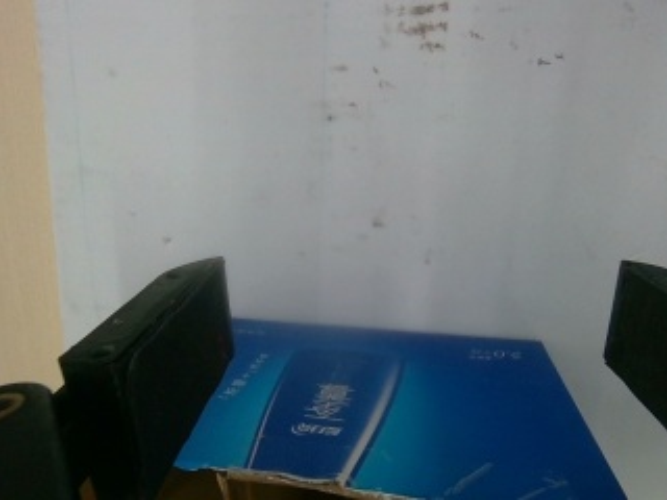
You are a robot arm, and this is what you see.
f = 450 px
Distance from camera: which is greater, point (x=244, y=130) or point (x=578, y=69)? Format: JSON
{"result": "point (x=244, y=130)"}

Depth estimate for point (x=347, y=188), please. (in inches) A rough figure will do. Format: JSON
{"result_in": 12}

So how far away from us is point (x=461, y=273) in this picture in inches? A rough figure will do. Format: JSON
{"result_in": 12}

